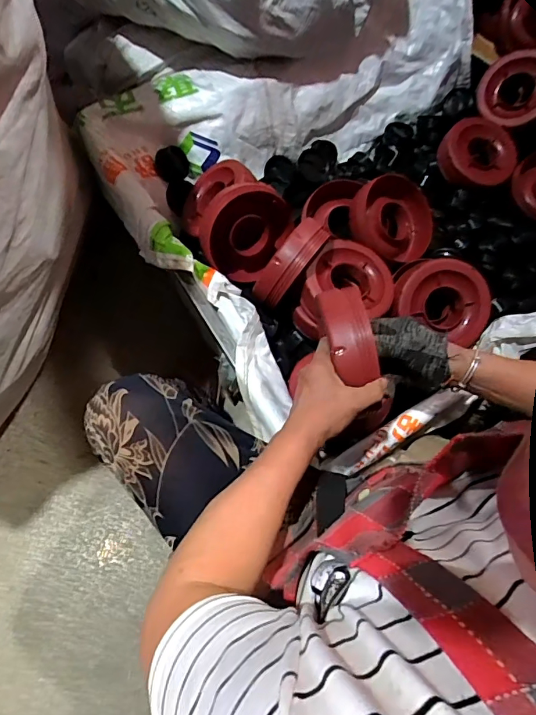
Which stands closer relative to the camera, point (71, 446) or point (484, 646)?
point (484, 646)

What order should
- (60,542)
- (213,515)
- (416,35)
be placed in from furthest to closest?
(416,35) → (60,542) → (213,515)

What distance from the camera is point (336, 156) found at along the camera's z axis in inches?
42.59

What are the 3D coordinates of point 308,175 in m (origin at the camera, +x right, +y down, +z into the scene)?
(0.096, -0.424, 1.056)

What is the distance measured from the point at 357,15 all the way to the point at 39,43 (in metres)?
0.638

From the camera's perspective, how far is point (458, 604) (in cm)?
18.6

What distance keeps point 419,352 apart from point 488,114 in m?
0.769

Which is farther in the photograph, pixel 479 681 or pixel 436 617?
pixel 436 617

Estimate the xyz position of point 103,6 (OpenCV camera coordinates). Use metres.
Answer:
(-0.374, -0.798, 1.028)

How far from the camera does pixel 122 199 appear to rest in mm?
841

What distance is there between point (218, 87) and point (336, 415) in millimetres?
804

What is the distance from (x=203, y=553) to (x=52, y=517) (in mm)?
581

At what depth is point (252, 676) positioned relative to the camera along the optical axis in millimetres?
199

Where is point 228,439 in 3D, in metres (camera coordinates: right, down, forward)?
(-0.041, 0.086, 0.472)

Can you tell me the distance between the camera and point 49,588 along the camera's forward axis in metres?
0.774

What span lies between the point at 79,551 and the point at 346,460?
50.9 cm

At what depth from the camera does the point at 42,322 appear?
818mm

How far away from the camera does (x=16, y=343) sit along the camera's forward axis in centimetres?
73.8

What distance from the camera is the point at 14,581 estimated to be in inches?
30.56

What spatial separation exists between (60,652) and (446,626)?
786 millimetres

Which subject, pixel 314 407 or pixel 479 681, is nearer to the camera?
pixel 479 681

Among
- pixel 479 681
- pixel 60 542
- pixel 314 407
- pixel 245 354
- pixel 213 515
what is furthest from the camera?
pixel 60 542

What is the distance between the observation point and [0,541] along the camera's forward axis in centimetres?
80.1
